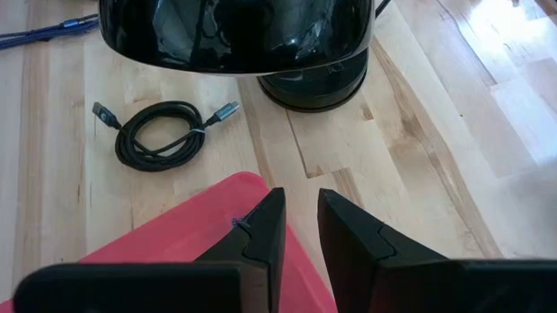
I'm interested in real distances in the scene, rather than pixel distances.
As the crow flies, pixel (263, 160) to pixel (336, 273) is 220 millimeters.
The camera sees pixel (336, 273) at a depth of 87 millimeters.
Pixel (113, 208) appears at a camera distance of 293 millimeters.
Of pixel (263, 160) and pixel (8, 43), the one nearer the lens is pixel (263, 160).
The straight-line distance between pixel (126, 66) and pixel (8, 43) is 162 millimeters.
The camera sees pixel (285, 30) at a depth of 118 millimeters.
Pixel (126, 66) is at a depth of 358 millimeters.
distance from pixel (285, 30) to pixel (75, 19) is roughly 390 millimeters
